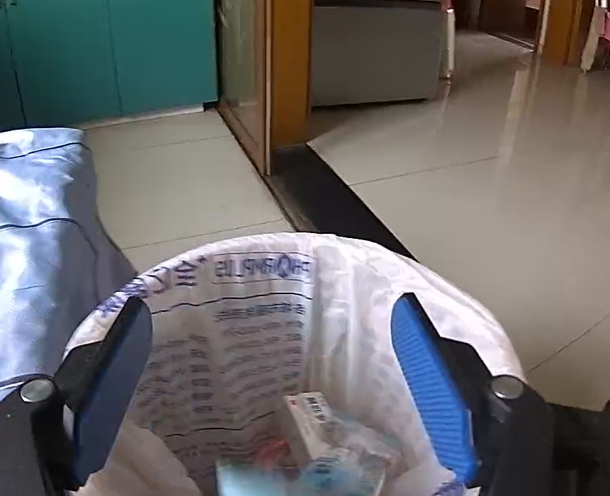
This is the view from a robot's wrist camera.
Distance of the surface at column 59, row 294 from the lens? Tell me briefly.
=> From the lens, the surface at column 59, row 294 is about 0.264 meters away.
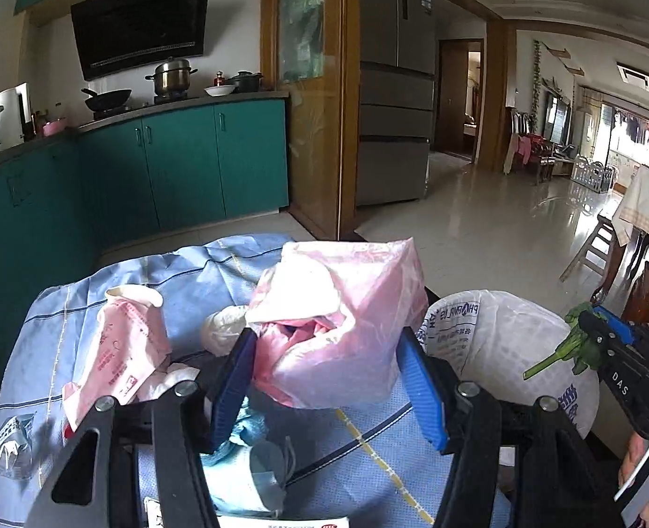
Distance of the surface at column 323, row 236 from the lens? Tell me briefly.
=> From the lens, the surface at column 323, row 236 is about 1.516 meters away.
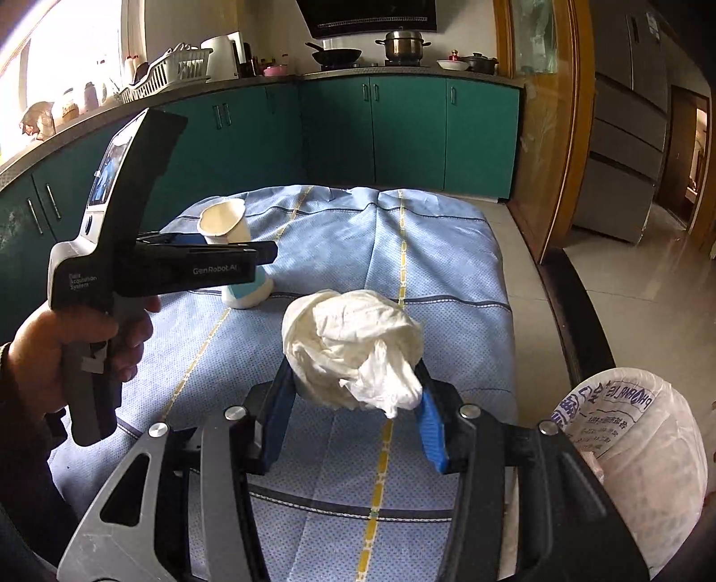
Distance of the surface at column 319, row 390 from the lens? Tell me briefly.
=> From the lens, the surface at column 319, row 390 is about 0.102 meters away.
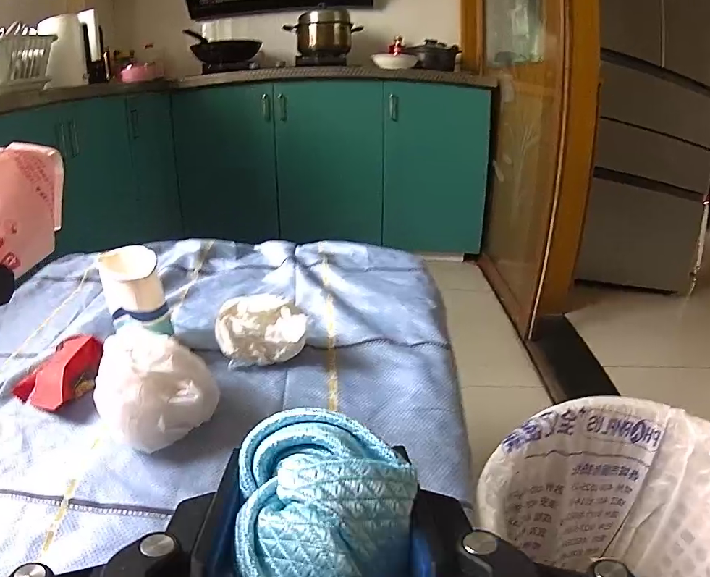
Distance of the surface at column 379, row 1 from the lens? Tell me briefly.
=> From the lens, the surface at column 379, row 1 is about 1.827 meters away.
